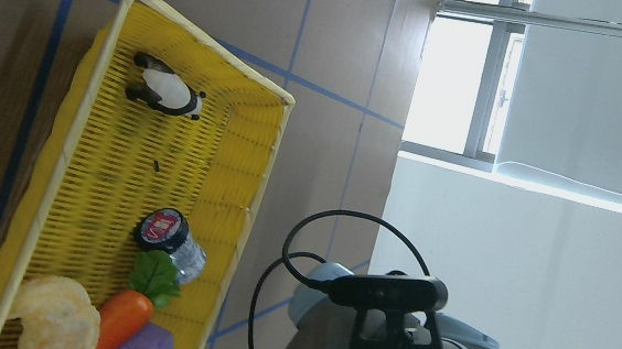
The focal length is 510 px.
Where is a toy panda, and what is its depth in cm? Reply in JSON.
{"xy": [162, 90], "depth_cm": 48.5}
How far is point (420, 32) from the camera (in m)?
1.535
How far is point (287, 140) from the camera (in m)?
0.862
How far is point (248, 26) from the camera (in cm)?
67.8
